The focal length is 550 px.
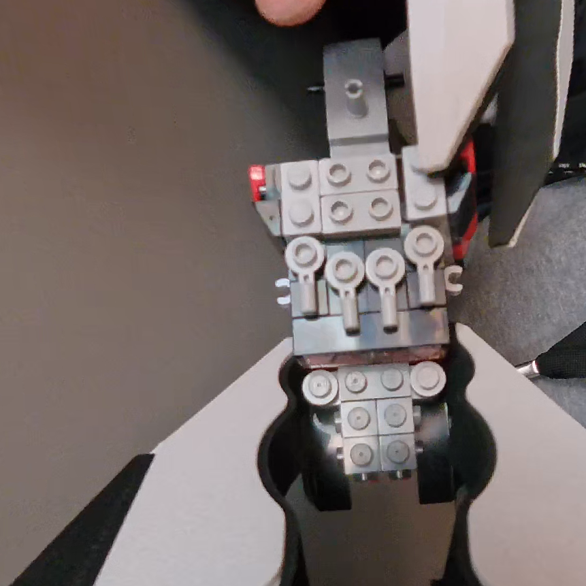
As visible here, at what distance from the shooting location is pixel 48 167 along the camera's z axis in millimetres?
146

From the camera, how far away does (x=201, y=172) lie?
0.194m

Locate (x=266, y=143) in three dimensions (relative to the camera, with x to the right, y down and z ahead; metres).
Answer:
(-0.007, -0.056, 0.236)

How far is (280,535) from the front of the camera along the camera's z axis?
74mm

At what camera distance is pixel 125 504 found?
0.083 meters

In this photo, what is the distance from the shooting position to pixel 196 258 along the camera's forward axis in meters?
0.175

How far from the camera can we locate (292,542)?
0.073 m

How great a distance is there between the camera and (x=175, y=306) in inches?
6.28

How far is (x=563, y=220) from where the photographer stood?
301 mm

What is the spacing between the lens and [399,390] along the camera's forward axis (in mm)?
113
